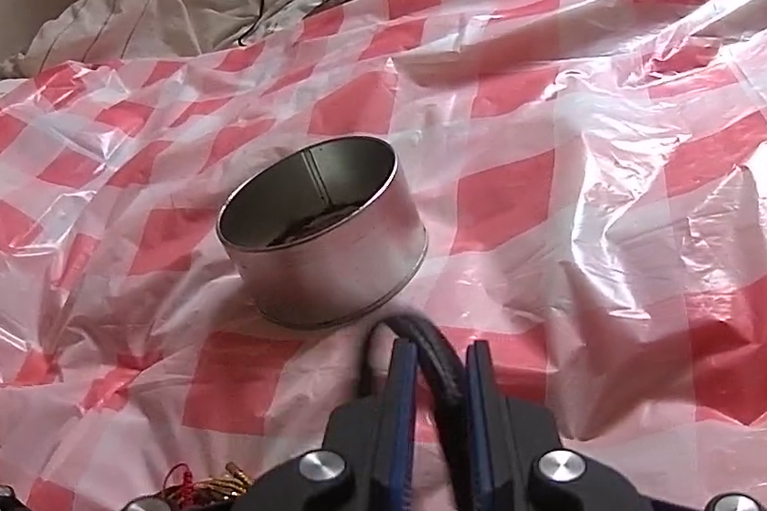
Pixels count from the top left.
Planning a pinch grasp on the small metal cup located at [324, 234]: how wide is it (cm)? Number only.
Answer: 8.9
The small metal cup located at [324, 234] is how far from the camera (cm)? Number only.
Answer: 23.9
